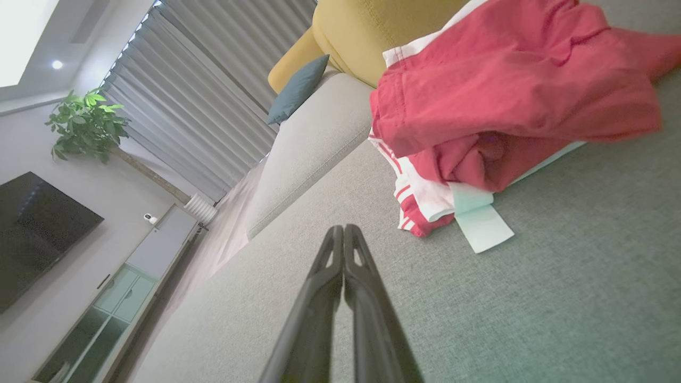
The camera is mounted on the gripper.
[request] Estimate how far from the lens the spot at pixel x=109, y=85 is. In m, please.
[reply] Somewhere near 3.248 m.
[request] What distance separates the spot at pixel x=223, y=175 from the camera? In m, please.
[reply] The spot at pixel x=223, y=175 sits about 3.990 m away.
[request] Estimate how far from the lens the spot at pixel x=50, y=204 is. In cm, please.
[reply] That's 219.8 cm.
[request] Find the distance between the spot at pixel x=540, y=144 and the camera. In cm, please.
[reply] The camera is 15.9 cm from the spot at pixel x=540, y=144.
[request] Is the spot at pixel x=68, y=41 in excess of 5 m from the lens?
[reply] nope
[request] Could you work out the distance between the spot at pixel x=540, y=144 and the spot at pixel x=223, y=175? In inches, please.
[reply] The distance is about 169.8 in.
